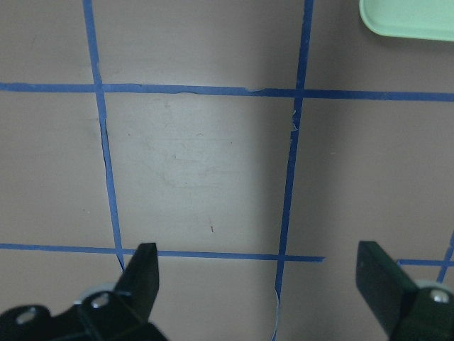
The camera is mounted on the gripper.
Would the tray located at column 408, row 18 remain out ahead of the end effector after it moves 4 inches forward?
yes
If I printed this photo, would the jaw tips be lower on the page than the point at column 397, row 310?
no
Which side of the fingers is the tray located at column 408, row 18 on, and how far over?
6.8 inches to the right
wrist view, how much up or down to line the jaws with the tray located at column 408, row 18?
6.2 inches up
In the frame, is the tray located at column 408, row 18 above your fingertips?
yes
